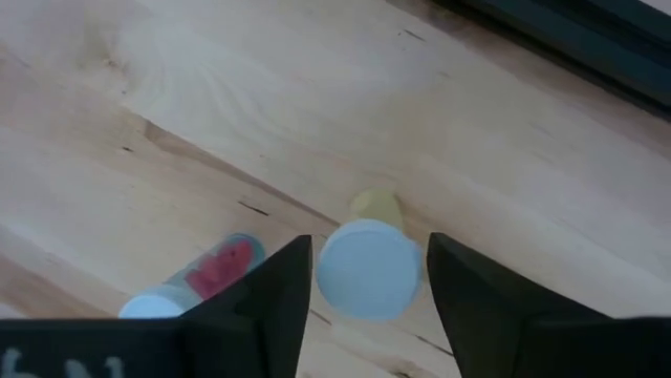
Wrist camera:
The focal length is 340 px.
The sideways and vertical offset from the gripper's axis to the red bottle at (x=204, y=275) is 2.2 inches left and 0.4 inches down.
Laterally, the yellow-bodied medicine bottle at (x=369, y=267) lies away from the gripper tips by 0.1 inches left.
